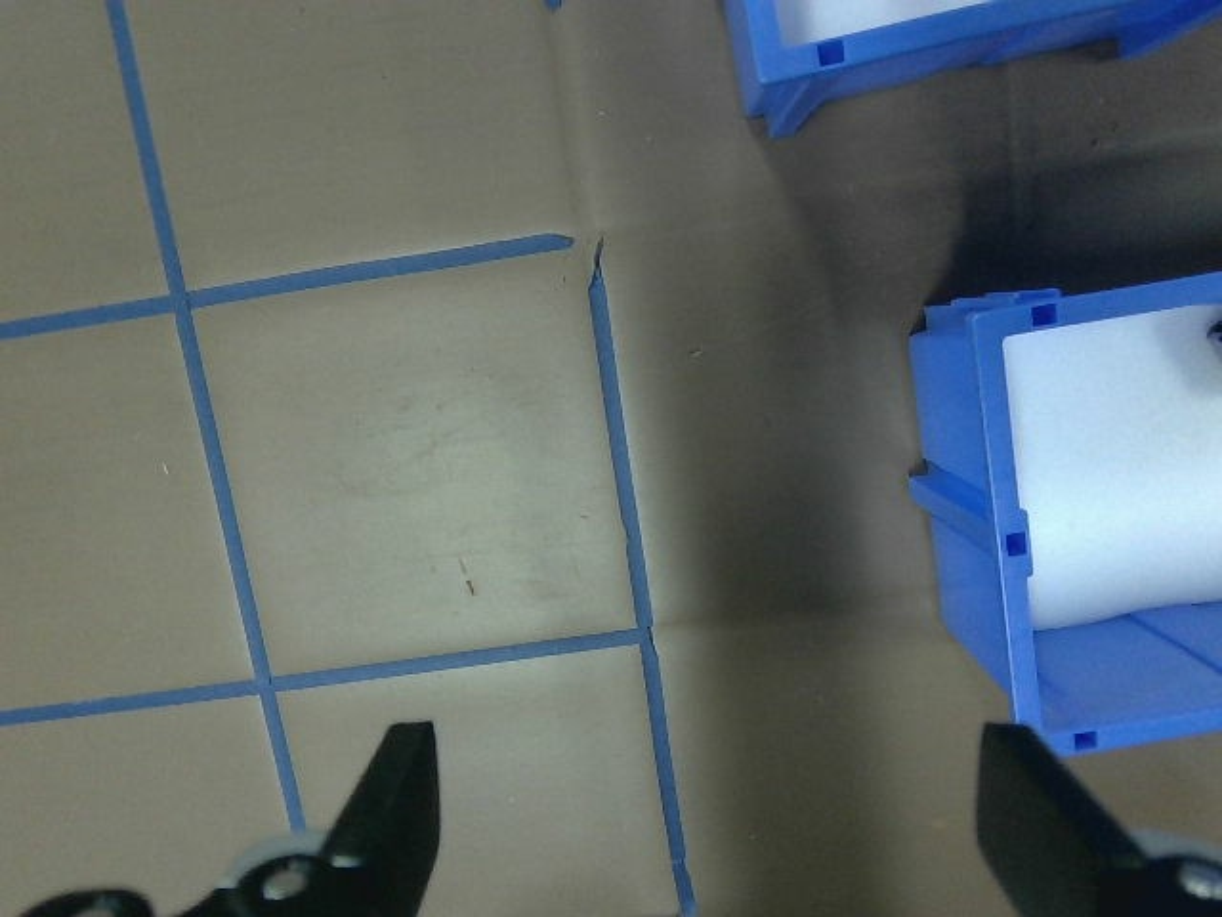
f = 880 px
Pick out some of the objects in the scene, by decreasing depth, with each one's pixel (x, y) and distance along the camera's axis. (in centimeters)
1. white paper sheet: [1117, 423], 48.7 cm
2. blue plastic bin: [1138, 677], 43.8 cm
3. blue plastic bin: [783, 79], 35.2 cm

